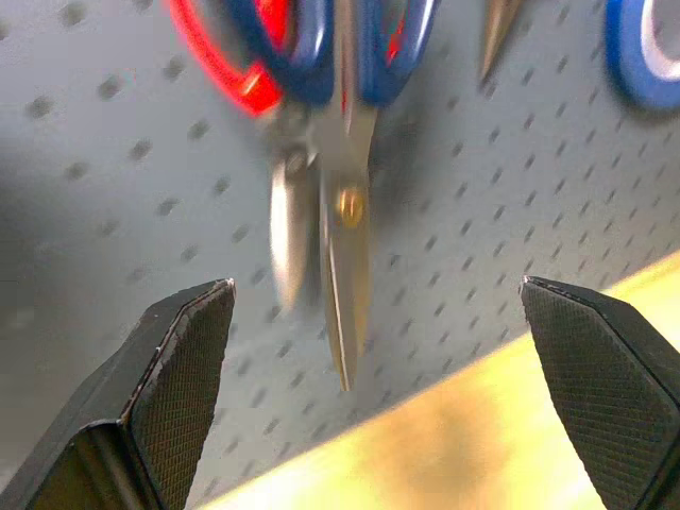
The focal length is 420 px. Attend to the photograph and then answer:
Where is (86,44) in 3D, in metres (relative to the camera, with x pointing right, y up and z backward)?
(-0.085, 0.072, -0.142)

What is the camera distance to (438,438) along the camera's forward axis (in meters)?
0.268

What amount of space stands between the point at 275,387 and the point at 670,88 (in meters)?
0.296

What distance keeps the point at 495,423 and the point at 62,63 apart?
0.951 feet

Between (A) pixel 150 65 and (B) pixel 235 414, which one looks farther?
(B) pixel 235 414

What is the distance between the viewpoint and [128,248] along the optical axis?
0.178 meters

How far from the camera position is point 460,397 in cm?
28.6

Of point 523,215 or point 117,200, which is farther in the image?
point 523,215

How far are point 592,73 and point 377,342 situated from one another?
19.9 centimetres

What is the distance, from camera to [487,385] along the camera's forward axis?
0.953 feet

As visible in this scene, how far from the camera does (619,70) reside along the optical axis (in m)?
0.232

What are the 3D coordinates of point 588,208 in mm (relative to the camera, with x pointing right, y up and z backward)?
(171, 32, -281)

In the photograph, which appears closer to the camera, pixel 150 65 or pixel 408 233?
pixel 150 65

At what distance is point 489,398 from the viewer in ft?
0.922

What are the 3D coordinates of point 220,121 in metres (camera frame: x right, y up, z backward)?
(-0.047, 0.054, -0.169)

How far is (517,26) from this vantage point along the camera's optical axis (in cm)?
20.5

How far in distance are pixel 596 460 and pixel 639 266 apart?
1.076 feet

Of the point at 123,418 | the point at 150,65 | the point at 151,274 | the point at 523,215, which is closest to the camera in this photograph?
the point at 123,418

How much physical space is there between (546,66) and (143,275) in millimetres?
229

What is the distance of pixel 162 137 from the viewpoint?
0.541ft

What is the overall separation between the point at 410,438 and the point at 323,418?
59 millimetres

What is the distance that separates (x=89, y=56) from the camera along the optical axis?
0.472 feet

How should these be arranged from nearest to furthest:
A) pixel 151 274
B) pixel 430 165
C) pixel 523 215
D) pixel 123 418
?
pixel 123 418, pixel 151 274, pixel 430 165, pixel 523 215
